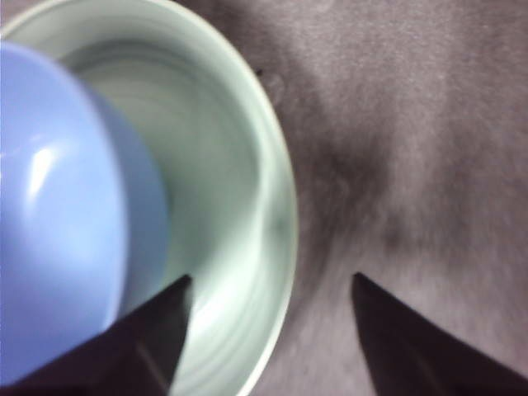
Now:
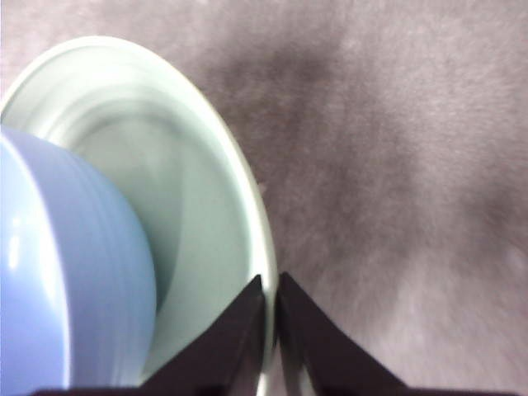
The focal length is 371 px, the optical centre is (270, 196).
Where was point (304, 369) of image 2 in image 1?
on the gripper
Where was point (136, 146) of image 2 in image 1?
out of view
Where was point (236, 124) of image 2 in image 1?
out of view
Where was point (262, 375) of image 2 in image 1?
moved
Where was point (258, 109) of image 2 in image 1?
out of view
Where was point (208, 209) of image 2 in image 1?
out of view
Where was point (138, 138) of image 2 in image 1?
out of view
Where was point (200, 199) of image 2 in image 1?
out of view
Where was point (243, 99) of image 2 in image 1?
out of view
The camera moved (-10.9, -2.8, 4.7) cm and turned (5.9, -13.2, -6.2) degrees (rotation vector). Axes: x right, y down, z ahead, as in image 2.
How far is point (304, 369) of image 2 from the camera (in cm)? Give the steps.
In image 1: it moves with the camera, so can't triangulate
Estimated depth ≈ 7.9 cm
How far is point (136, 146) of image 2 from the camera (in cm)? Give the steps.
In image 1: out of view, so can't triangulate
Estimated depth ≈ 16.3 cm
